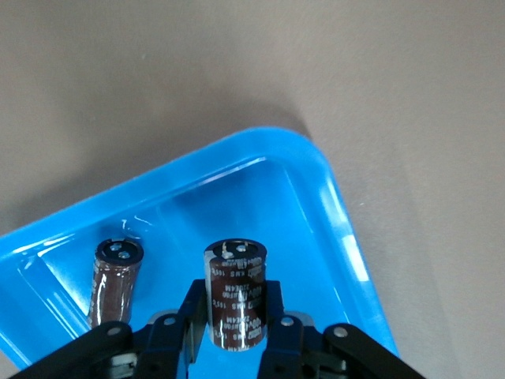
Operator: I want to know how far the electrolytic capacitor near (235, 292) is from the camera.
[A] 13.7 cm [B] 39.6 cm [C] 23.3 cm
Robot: [A] 13.7 cm
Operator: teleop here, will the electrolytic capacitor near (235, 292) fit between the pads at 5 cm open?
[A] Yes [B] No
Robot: [A] Yes
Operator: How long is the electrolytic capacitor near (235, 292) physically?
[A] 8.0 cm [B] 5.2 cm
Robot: [B] 5.2 cm
